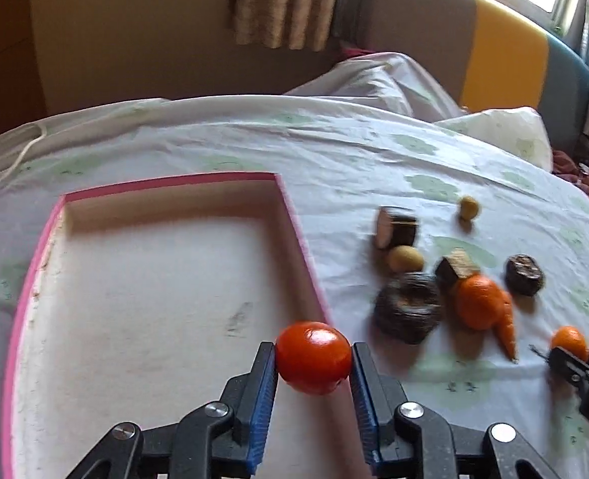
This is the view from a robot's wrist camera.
Operator: how far past the pink-rimmed white tray @ x=159, y=299 is pixel x=508, y=99, depth-wise
Roughly is fine.
Robot: Depth difference is 27 inches.
Operator: what depth is the small red tomato @ x=313, y=356 at
Roughly is fine.
Robot: 4 inches or so.
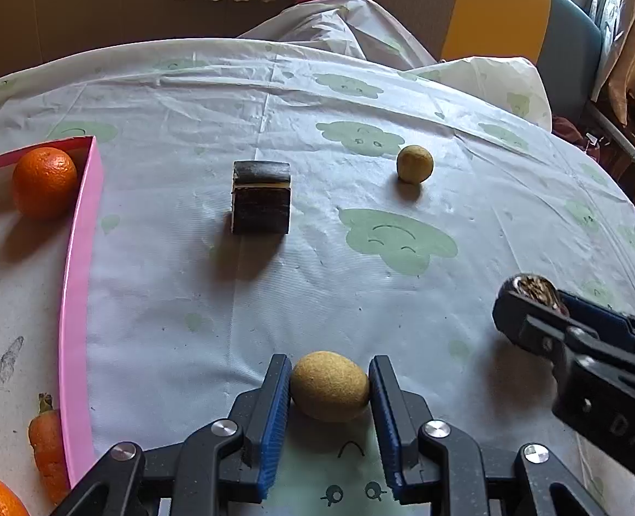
Operator: what depth is the tan oval fruit @ x=330, y=386 at
Roughly is fine.
Robot: 4 inches or so.
